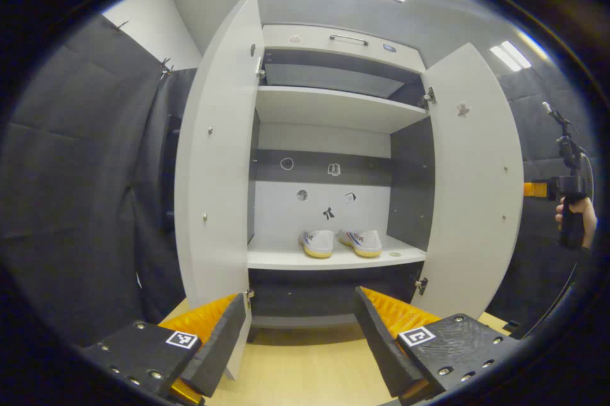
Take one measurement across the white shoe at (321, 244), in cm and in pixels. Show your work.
True span ≈ 8.9 cm
Opposite edges: (300, 244), (333, 244)
Span in the image = 333 − 300 = 33 px
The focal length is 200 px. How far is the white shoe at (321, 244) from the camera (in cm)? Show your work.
Distance from the camera = focal length × true span ÷ span in the image = 200 × 8.9 ÷ 33 = 53.9 cm
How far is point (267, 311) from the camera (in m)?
0.572
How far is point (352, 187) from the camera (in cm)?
74.8
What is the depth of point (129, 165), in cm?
79.5
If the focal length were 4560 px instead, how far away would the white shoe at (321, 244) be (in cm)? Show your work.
Distance from the camera = focal length × true span ÷ span in the image = 4560 × 8.9 ÷ 33 = 1229.8 cm
